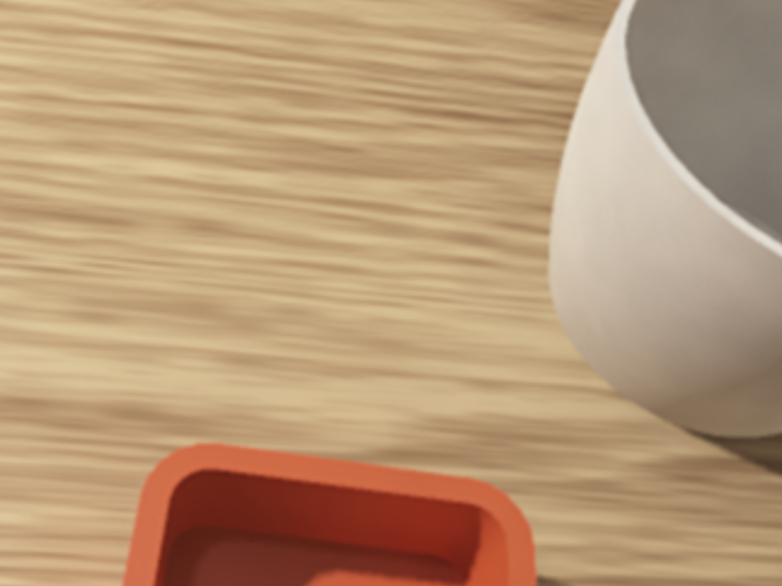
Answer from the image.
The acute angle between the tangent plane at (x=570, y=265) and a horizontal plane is 77°.
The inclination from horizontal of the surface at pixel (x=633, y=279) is 83°.
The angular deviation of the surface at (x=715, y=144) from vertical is 15°.
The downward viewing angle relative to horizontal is 53°.
